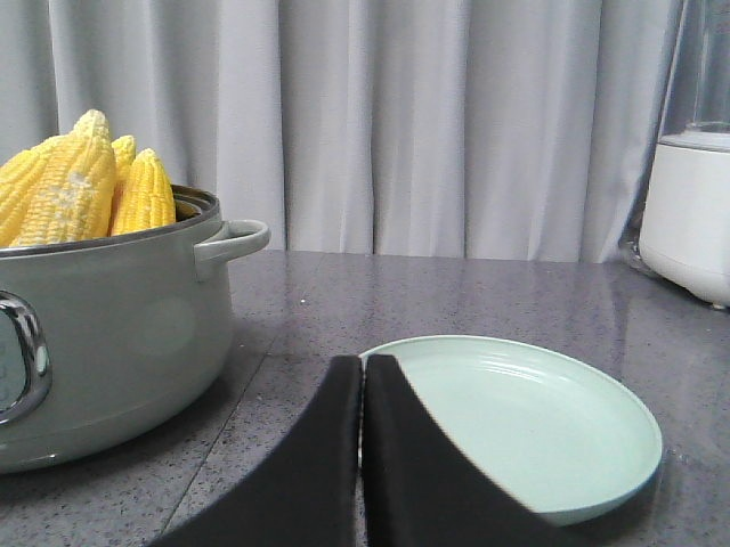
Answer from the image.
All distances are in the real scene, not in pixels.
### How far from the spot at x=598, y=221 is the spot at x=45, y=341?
0.682 m

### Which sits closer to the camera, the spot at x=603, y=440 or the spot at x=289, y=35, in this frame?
The spot at x=603, y=440

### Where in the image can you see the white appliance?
x=690, y=211

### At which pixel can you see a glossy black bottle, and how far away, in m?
No glossy black bottle in this image

